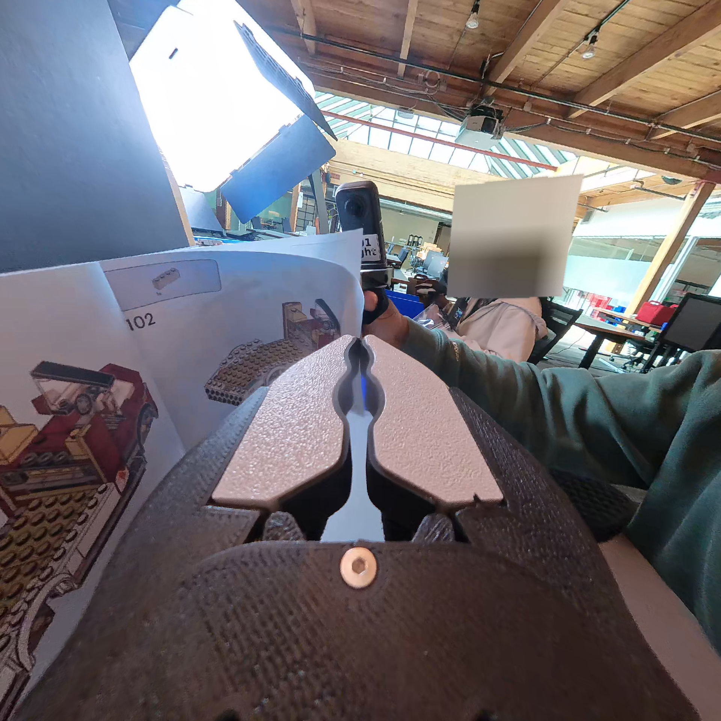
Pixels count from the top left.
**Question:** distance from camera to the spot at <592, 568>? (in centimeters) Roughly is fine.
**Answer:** 5 cm

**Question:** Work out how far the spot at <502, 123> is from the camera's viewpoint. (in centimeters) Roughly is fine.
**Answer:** 398 cm

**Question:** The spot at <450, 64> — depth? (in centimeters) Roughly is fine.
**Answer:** 407 cm

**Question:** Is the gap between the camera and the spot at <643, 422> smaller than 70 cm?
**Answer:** yes

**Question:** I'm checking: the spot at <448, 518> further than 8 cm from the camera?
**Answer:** no

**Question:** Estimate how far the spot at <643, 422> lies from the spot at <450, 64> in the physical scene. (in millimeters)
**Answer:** 5560 mm

